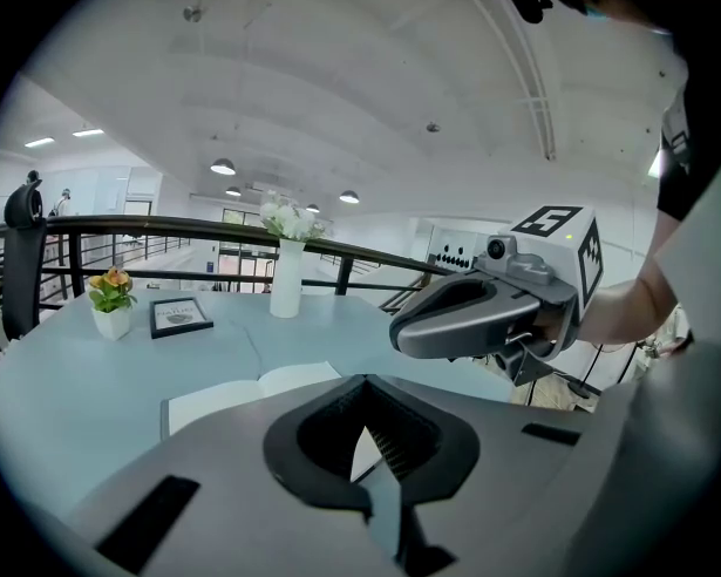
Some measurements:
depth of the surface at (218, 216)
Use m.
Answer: ~4.750 m
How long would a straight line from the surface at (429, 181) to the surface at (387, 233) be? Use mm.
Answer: ~1825 mm
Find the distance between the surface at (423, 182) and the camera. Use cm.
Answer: ~382.8 cm
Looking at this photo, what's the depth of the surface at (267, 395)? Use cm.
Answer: ~24.0 cm
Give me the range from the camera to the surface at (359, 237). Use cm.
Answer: ~568.6 cm
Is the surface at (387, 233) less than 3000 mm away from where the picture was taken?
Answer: no
